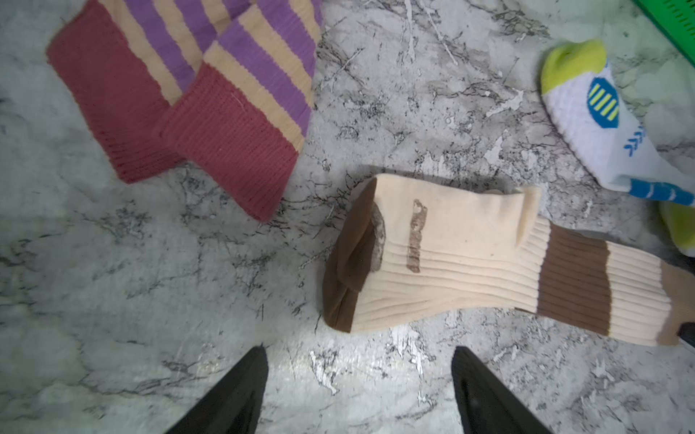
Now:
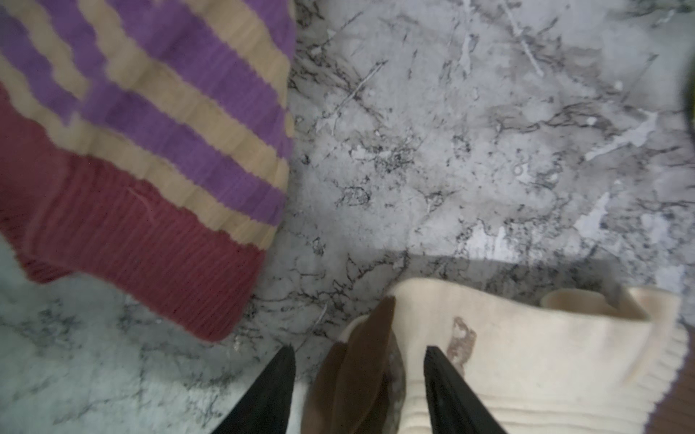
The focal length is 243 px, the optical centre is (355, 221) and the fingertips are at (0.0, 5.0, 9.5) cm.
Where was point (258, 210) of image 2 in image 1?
[300, 119]
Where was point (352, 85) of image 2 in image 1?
[343, 61]
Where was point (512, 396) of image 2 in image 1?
[451, 251]
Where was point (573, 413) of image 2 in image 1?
[490, 264]
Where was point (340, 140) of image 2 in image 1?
[337, 95]
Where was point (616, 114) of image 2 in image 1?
[501, 90]
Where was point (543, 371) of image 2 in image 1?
[467, 231]
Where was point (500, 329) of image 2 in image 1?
[441, 203]
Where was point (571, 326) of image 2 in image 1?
[480, 199]
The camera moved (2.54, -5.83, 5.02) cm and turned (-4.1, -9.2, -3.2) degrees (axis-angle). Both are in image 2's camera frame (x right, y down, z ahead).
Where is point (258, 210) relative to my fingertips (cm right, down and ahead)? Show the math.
In image 1: (300, 119)
Lens distortion: small, but non-square pixels can throw off triangulation
Estimated depth: about 7.7 cm
Right of the camera = (x - centre x) * depth / focal length = (258 - 355) * 7.7 / 243 = -3.1 cm
Down from the camera = (y - centre y) * depth / focal length = (210 - 221) * 7.7 / 243 = -0.3 cm
From the fingertips = (right, down, depth) - fingertips = (-3.1, -0.3, 7.7) - (0.0, 5.0, 9.5) = (-3.1, -5.3, -1.8) cm
Would closing now pinch that exact spot? no
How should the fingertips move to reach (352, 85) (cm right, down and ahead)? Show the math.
In image 1: (343, 61)
Lens distortion: small, but non-square pixels can throw off triangulation
Estimated depth: about 11.1 cm
Right of the camera: about -0.1 cm
Down from the camera: about -5.8 cm
From the fingertips = (right, down, depth) - fingertips = (-0.1, -5.8, 11.1) - (0.0, 5.0, 9.5) = (-0.1, -10.8, 1.6) cm
Would closing now pinch that exact spot? no
